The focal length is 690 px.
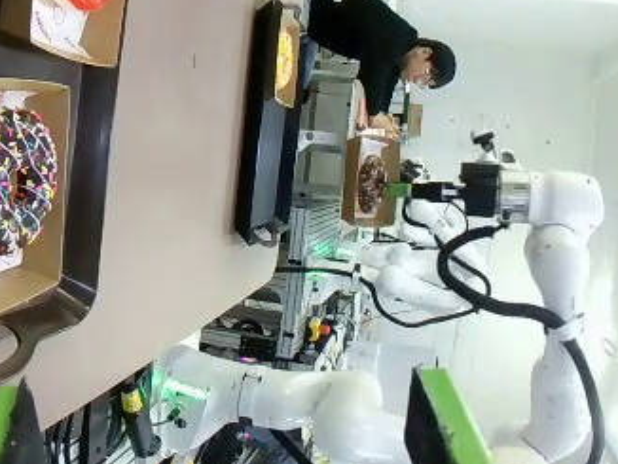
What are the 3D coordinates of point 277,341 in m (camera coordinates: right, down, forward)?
(-0.124, 0.455, 2.814)

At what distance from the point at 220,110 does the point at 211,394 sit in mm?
551

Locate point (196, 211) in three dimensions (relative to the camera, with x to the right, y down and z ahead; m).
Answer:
(-0.141, -0.026, 0.855)

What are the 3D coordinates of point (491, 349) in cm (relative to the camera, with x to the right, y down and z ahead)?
(120.7, 78.1, 438.4)

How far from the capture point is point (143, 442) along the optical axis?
3.532ft

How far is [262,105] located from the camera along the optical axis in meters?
1.02

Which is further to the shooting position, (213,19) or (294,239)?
(294,239)

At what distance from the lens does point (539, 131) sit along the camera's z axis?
4796 mm

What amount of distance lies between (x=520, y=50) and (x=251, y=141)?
4.22 metres

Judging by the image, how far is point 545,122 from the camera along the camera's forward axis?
4.78 meters

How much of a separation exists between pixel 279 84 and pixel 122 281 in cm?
48.9

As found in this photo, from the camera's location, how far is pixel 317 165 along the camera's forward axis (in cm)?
298.6

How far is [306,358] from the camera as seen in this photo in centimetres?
302.3

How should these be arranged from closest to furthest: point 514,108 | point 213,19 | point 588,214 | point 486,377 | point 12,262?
point 12,262, point 213,19, point 588,214, point 486,377, point 514,108

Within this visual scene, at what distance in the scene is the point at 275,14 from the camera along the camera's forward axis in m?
0.98

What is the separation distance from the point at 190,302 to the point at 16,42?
509 millimetres

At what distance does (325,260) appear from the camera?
3.08 m

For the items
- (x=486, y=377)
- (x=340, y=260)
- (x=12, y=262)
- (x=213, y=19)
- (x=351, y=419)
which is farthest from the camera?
(x=486, y=377)

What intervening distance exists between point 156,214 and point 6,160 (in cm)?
35.0

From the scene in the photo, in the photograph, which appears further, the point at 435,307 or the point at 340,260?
the point at 340,260

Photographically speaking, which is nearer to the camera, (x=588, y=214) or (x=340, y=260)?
(x=588, y=214)

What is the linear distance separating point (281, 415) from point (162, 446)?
22.1 centimetres

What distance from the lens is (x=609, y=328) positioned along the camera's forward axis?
14.388 feet
